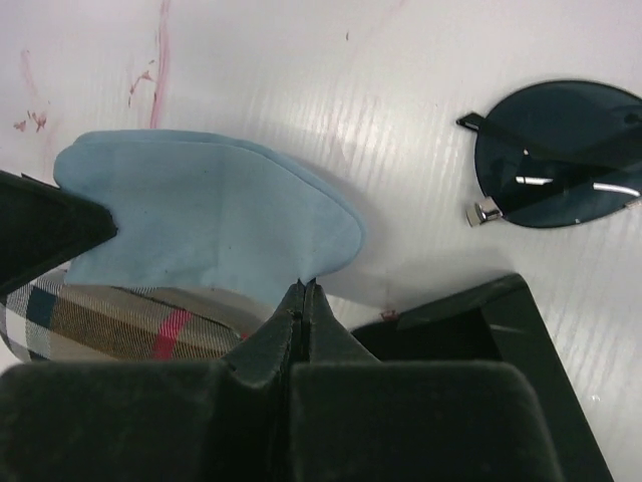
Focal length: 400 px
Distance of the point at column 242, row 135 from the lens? 7.5 inches
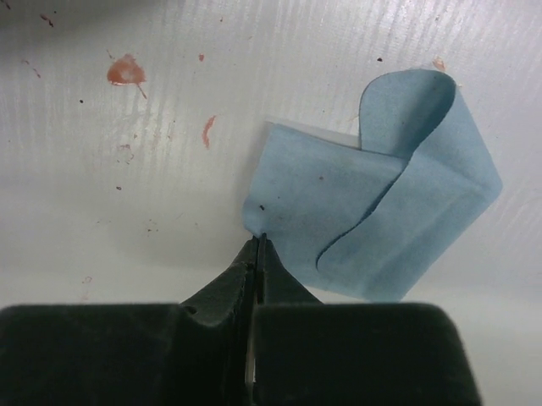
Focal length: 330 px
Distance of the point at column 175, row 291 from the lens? 6.4 inches
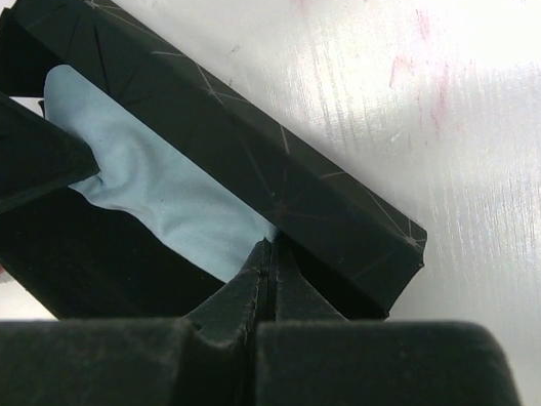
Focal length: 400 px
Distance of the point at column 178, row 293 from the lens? 6.6 inches
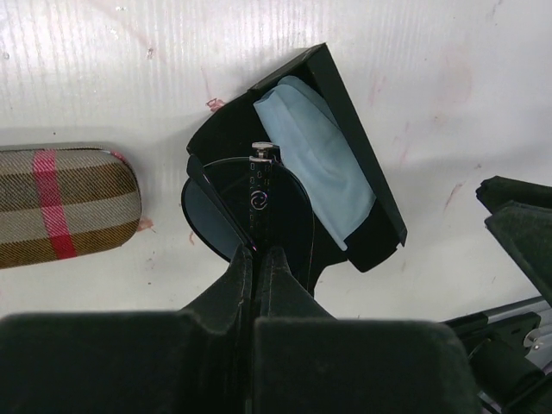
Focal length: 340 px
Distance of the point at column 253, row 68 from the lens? 8.5 inches
